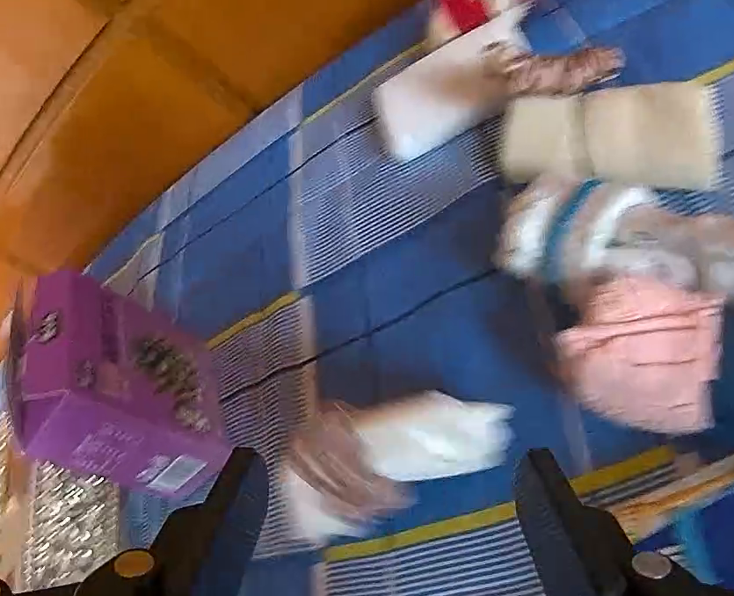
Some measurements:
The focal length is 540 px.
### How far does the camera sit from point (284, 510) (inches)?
It's 10.6in away.

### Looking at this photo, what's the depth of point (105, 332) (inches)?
Looks like 11.2in.

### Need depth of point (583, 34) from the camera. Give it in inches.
Roughly 10.9in.

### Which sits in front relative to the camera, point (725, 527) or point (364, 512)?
Point (725, 527), I think.

